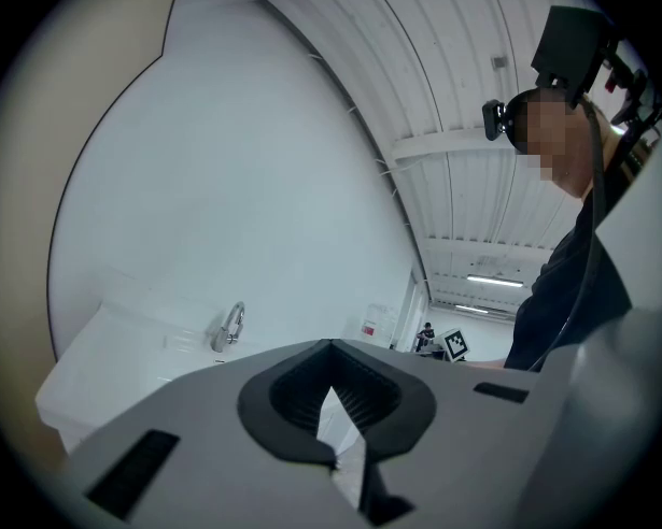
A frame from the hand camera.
Question: Please tell me the depth of the spot at 356,158 as seen from the camera. Roughly is fine. Reply in plain English.
Answer: Depth: 1.3 metres.

Question: Please tell me the depth of the tap @ 230,326 as seen from the camera. Roughly is fine. Reply in plain English.
Answer: Depth: 0.7 metres.

Question: Please tell me the depth of the spot at 290,127 as seen from the camera. Roughly is fine. Reply in plain English.
Answer: Depth: 0.8 metres.

Question: Please tell me the depth of the spot at 211,165 as seen from the camera. Roughly is fine. Reply in plain English.
Answer: Depth: 0.5 metres.

